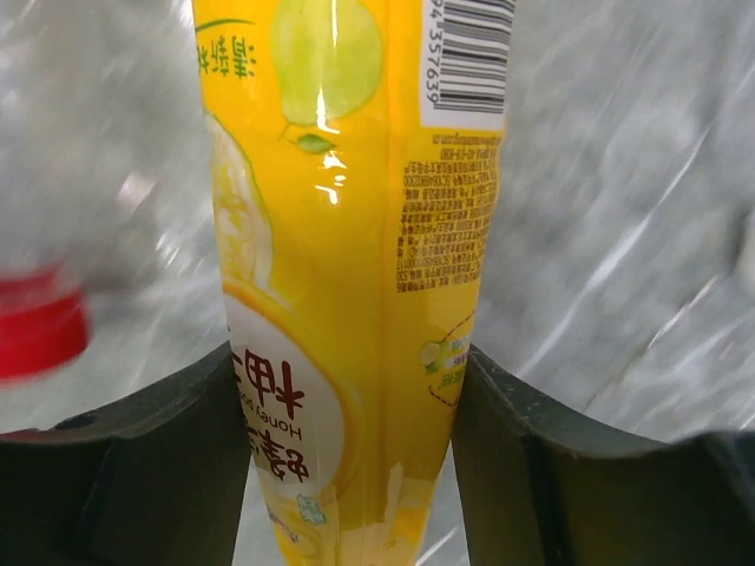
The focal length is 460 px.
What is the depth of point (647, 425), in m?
0.19
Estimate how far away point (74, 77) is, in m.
0.13
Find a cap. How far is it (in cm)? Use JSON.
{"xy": [43, 318], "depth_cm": 10.8}
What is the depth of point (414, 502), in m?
0.12
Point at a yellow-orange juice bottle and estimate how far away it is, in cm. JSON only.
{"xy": [355, 111], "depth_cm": 7.1}
